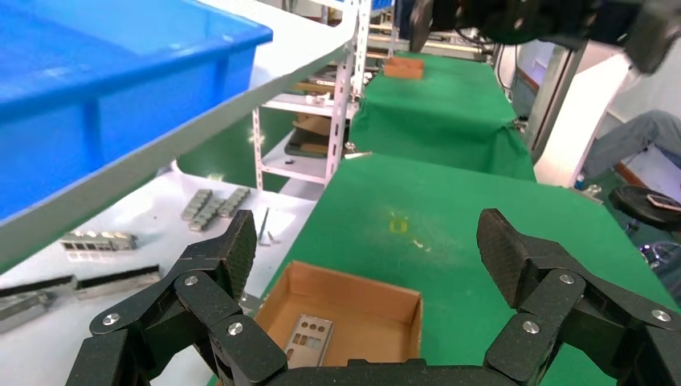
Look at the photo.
<question>Range to the spot at pixel (377, 316)?
1: 4628 mm
2: 470 mm
3: 1007 mm
4: 2159 mm</question>
<answer>2</answer>
<question>Camera distance of the spot at pixel (393, 97)?
1: 1340 mm
2: 952 mm</question>
<answer>1</answer>
<question>What's the distance to the spot at pixel (184, 186) from the camera position?
1: 883 mm
2: 1384 mm</question>
<answer>1</answer>
<question>From the camera, how far is the spot at pixel (505, 346)?
1: 140 mm
2: 79 mm</question>
<answer>2</answer>
<question>Which is the far one, the spot at pixel (97, 59) or the spot at pixel (543, 96)?
1: the spot at pixel (543, 96)
2: the spot at pixel (97, 59)</question>
<answer>1</answer>
<question>Estimate the true distance between the spot at pixel (600, 250) and the spot at pixel (505, 346).
1: 721 mm
2: 1133 mm</question>
<answer>1</answer>
